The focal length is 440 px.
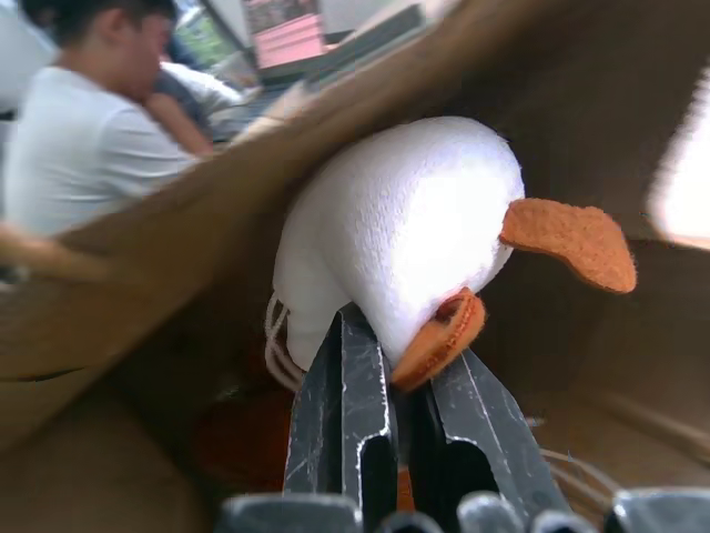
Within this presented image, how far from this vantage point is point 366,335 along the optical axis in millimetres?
74

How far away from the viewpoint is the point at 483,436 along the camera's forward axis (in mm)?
61

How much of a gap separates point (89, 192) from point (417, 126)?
824 millimetres

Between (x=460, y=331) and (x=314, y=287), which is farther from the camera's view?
(x=314, y=287)

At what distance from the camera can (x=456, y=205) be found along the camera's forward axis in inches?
3.16

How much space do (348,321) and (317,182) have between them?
1.41 inches

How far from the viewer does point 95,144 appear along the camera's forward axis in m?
0.735

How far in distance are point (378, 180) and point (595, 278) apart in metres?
0.043

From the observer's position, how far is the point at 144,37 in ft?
2.763

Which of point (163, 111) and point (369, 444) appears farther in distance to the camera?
point (163, 111)

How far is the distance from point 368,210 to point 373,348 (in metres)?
0.024

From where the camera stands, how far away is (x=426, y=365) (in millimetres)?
66

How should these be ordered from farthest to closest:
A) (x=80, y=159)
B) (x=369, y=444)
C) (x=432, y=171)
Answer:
(x=80, y=159) → (x=432, y=171) → (x=369, y=444)

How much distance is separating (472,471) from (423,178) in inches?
1.93

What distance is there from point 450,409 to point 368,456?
0.014 m

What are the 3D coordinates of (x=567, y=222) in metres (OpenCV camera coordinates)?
(0.042, -0.008, 0.084)

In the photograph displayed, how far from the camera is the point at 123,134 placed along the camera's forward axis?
2.465 ft

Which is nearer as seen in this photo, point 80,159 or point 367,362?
point 367,362

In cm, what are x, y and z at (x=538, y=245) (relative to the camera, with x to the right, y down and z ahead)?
(3.5, -0.4, 8.2)

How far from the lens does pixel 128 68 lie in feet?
2.794

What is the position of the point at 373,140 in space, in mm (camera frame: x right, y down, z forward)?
(5, -27, 96)

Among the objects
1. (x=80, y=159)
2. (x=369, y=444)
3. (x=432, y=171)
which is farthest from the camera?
(x=80, y=159)

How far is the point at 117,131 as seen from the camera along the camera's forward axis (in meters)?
0.745
